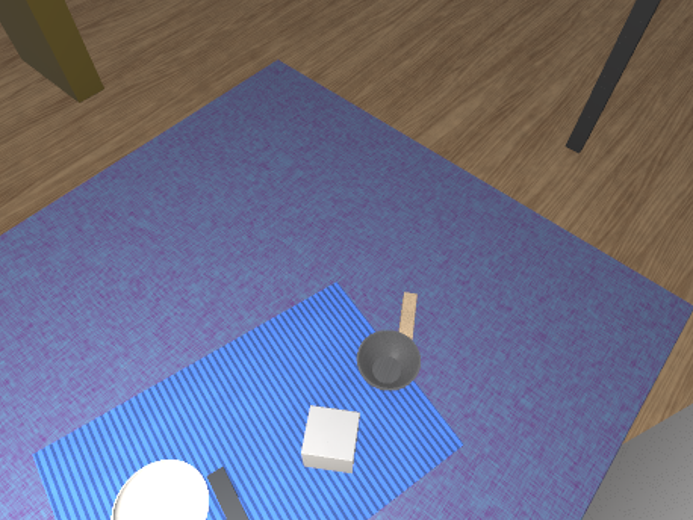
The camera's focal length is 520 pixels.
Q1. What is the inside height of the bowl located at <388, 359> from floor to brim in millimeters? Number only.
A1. 40

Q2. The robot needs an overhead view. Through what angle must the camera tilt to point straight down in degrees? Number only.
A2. 34

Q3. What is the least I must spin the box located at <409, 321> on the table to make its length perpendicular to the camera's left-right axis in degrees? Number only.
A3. 9

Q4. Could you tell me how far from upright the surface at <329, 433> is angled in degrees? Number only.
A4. 90

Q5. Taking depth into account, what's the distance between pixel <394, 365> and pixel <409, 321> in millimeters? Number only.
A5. 71

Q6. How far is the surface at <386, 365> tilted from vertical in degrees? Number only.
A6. 89

